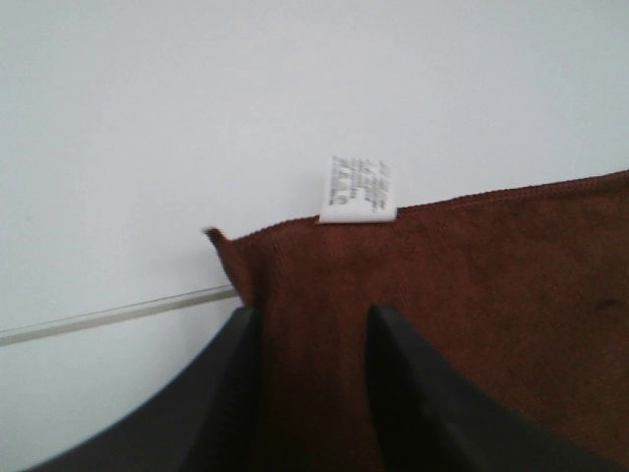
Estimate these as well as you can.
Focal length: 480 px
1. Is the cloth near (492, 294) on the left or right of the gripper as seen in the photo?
right
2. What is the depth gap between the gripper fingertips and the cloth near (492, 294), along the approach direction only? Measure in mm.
about 49mm
